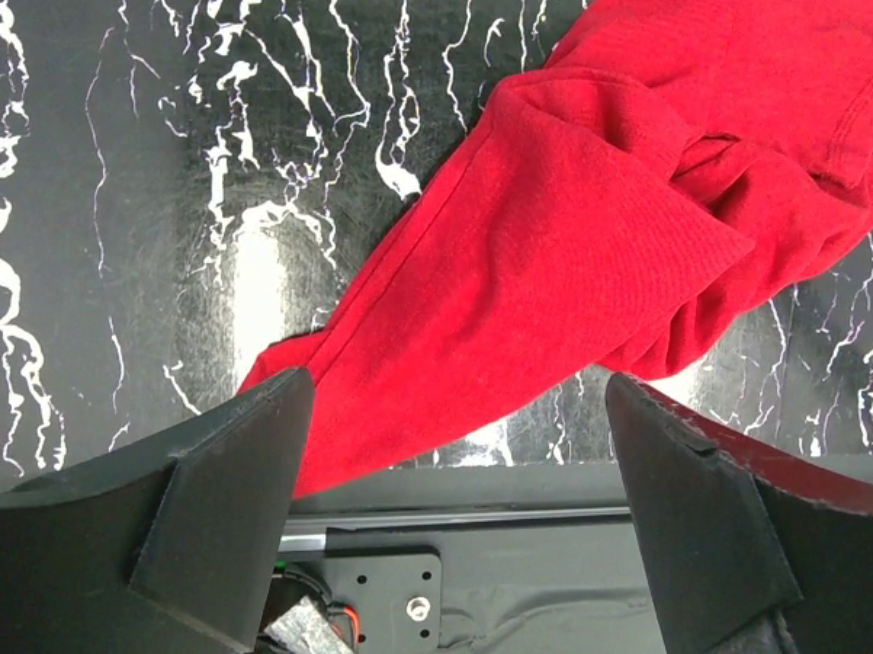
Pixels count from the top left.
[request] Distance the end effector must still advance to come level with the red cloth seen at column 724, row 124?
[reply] 21.2 centimetres
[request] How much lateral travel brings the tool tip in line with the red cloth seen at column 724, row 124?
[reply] 14.9 centimetres right
